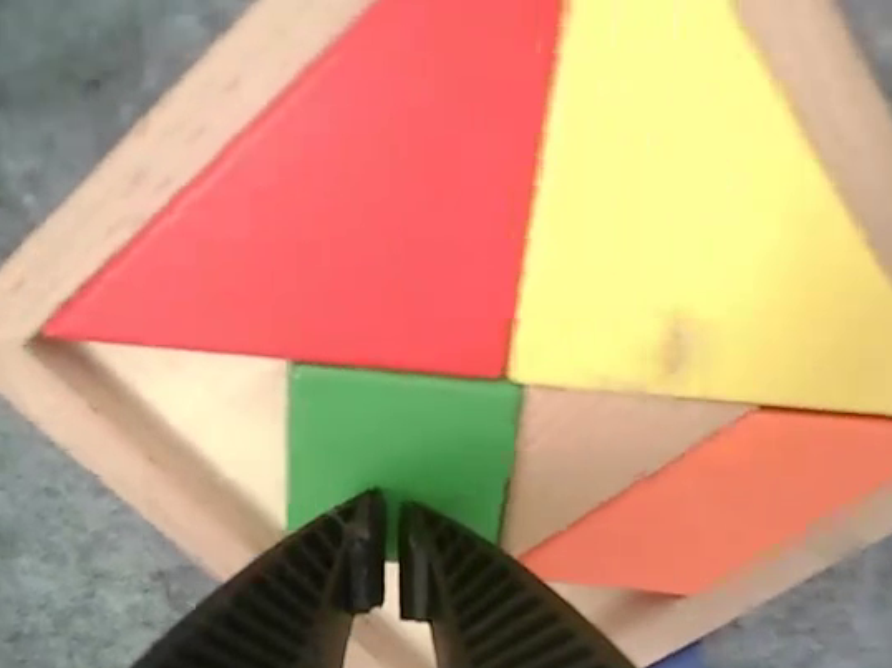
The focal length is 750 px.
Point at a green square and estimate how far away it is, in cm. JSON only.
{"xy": [403, 435], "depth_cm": 11.7}
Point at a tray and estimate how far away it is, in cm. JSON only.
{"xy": [138, 186], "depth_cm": 10.0}
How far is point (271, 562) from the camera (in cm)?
10.2
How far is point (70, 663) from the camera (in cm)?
15.0
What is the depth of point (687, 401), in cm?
11.5
